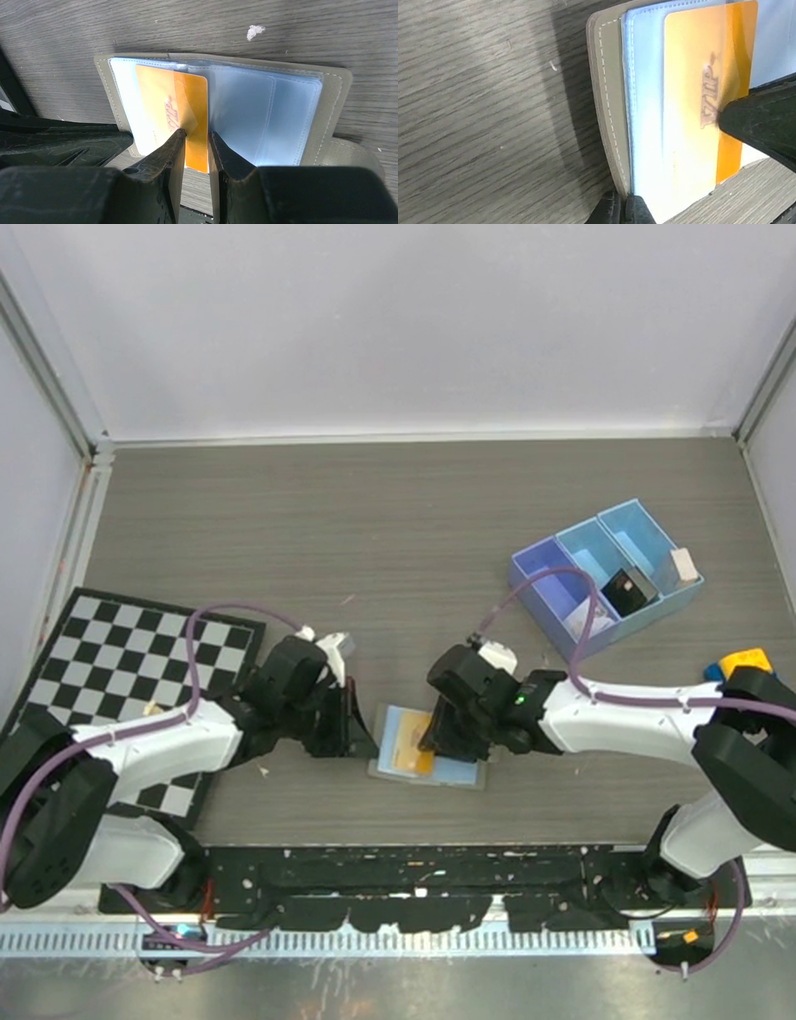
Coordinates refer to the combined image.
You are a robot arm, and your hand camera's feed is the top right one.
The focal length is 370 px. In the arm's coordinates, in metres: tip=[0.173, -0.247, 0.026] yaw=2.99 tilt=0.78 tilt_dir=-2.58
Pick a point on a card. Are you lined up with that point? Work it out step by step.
Card: at (701, 59)
Going straight down, the gripper lands at: (597, 185)
Offset right in the picture ≈ 0.040 m
Offset up in the picture ≈ 0.053 m
Picture right, in the arm's axes = (cos(yaw), sin(yaw)) = (cos(2.99), sin(2.99)) = (-0.989, 0.151)
Picture up, in the arm's axes = (-sin(yaw), cos(yaw)) = (-0.151, -0.989)
Move = offset right × picture right + offset up × picture up = 0.040 × (-0.989, 0.151) + 0.053 × (-0.151, -0.989) = (-0.048, -0.046) m
Target = tip + move = (0.173, -0.247) + (-0.048, -0.046) = (0.125, -0.293) m
Distance to move = √((-0.048)² + (-0.046)²) = 0.066 m
Lined up (within 0.02 m)? 0.066 ≥ 0.02, so no
